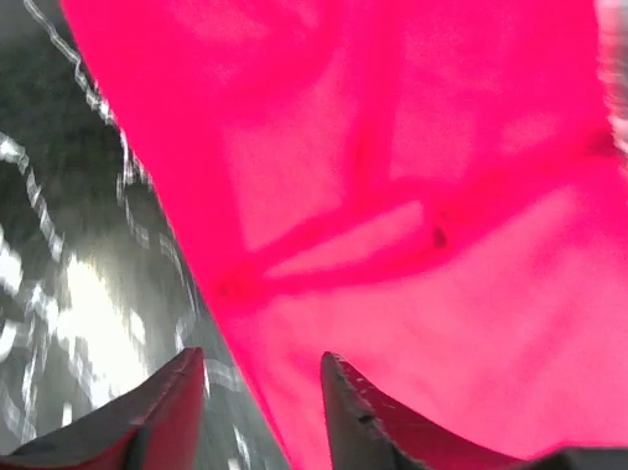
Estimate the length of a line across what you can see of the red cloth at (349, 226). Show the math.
Physical size ≈ 21.5 cm
Endpoints: (198, 283), (610, 129)
Apparent size = √((610 − 198)² + (283 − 129)²) = 440 px
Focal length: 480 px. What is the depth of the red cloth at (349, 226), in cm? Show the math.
Distance = focal length × physical size ÷ apparent size = 480 × 21.5 ÷ 440 = 23.5 cm
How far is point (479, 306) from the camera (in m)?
0.24
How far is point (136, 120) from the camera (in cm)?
20.5
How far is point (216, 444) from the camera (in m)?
0.25
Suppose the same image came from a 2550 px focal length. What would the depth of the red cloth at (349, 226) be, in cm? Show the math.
Distance = focal length × physical size ÷ apparent size = 2550 × 21.5 ÷ 440 = 124.6 cm
